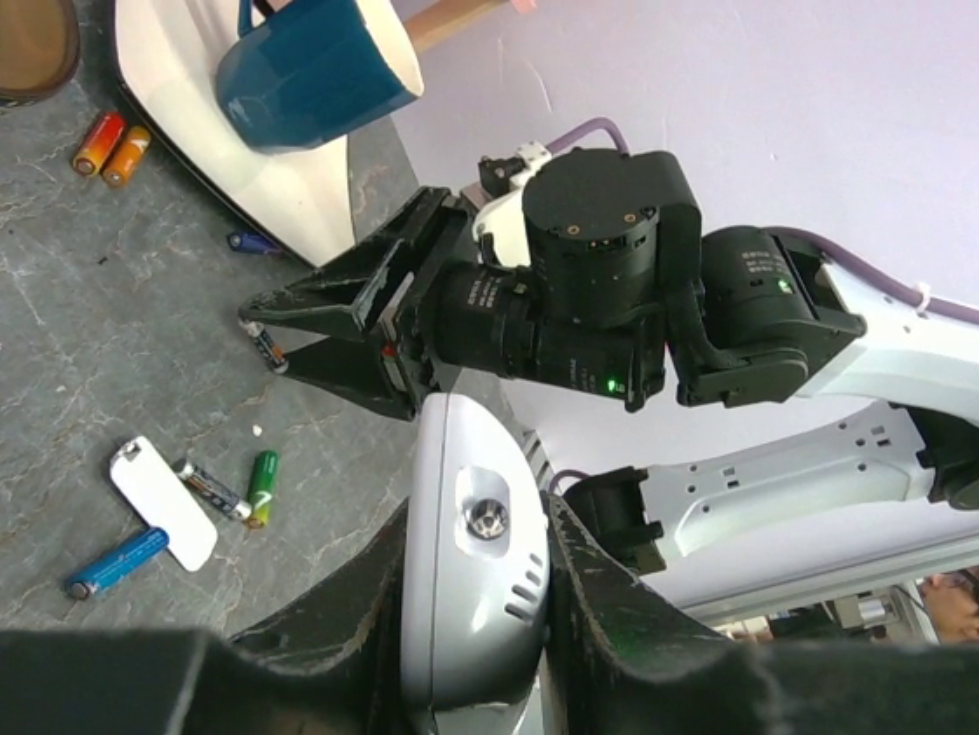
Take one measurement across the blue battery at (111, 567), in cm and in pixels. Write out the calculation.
Real size ~ 4.2 cm
Endpoints: (71, 593), (167, 534)
Size in the image = sqrt((167 - 71)**2 + (593 - 534)**2) = 113 px
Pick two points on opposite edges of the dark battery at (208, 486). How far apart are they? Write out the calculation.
Real size ~ 4.2 cm
Endpoints: (175, 462), (248, 517)
Size in the image = sqrt((248 - 175)**2 + (517 - 462)**2) = 91 px
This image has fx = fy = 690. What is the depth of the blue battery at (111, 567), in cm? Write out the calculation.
Distance from the camera = focal length * real size / size in the image = 690 * 4.2 / 113 = 25.6 cm
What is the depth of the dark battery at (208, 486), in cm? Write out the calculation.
Distance from the camera = focal length * real size / size in the image = 690 * 4.2 / 91 = 31.8 cm
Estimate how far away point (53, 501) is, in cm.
24.6
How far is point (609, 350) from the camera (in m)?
0.322
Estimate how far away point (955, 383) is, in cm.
37.9
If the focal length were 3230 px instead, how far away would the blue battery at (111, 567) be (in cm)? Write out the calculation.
Distance from the camera = focal length * real size / size in the image = 3230 * 4.2 / 113 = 120.1 cm
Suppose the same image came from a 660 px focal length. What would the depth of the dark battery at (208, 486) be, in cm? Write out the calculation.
Distance from the camera = focal length * real size / size in the image = 660 * 4.2 / 91 = 30.5 cm
